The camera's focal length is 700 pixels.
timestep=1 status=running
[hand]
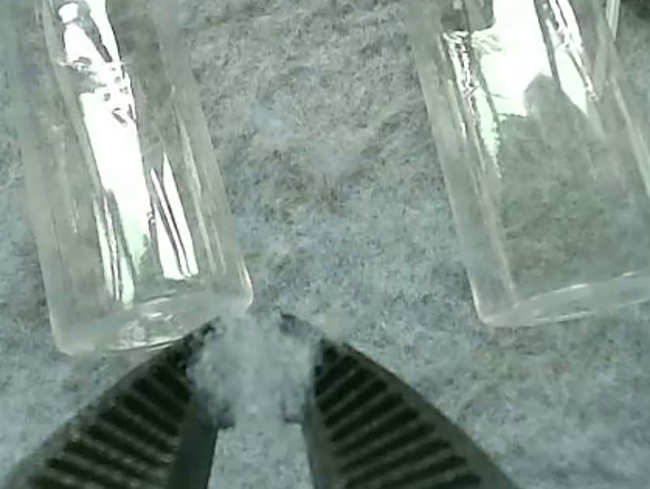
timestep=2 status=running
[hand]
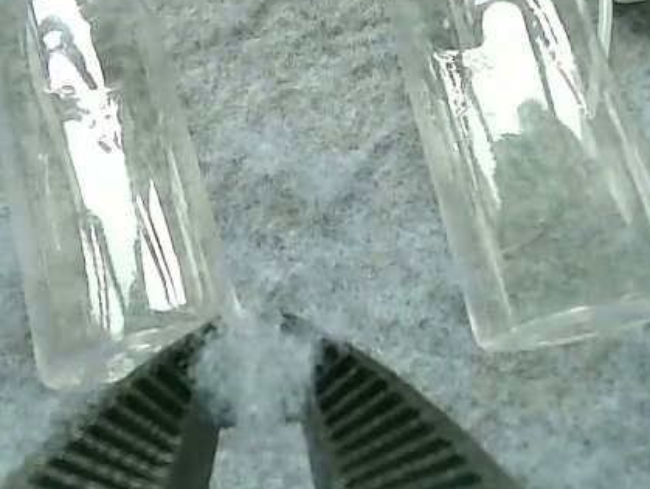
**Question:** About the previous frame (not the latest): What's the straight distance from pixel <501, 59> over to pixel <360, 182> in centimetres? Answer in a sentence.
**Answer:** distance from pixel <501, 59> to pixel <360, 182> is roughly 4.3 centimeters

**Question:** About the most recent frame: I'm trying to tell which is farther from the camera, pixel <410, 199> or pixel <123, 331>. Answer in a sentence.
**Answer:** For pixel <410, 199> versus pixel <123, 331>, the deeper object is pixel <410, 199>.

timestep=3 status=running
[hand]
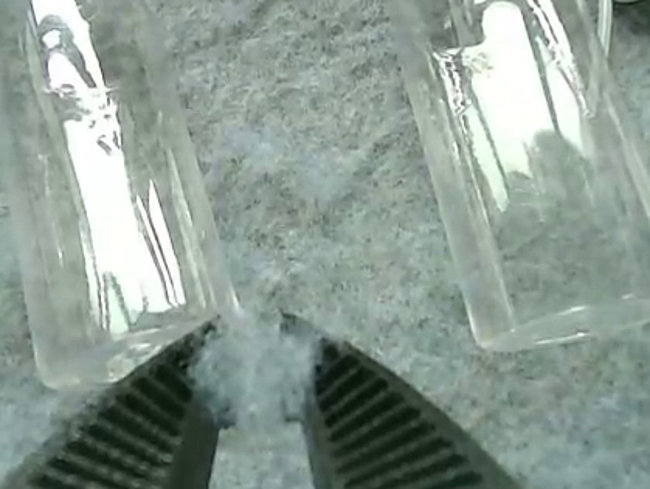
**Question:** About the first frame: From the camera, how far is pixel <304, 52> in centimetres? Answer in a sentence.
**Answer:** The camera sees pixel <304, 52> at a depth of 18.5 centimeters.

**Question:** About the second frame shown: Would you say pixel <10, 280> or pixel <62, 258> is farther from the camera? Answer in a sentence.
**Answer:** As for pixel <10, 280> and pixel <62, 258>, the farther away is pixel <10, 280>.

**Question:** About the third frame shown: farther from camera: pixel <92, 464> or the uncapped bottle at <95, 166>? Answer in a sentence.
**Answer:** Of pixel <92, 464> and the uncapped bottle at <95, 166>, the one sitting further away is the uncapped bottle at <95, 166>.

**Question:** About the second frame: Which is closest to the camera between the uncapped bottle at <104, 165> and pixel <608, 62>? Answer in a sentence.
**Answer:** Of the uncapped bottle at <104, 165> and pixel <608, 62>, the one in front from the camera's view is the uncapped bottle at <104, 165>.

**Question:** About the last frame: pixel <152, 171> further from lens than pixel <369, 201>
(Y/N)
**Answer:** N.

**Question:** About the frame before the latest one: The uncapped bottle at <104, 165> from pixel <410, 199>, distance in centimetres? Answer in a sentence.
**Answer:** The 3D distance between the uncapped bottle at <104, 165> and pixel <410, 199> comes to 7.4 centimeters.

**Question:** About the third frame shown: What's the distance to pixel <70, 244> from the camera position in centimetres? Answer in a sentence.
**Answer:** The depth at pixel <70, 244> is 13.9 centimeters.

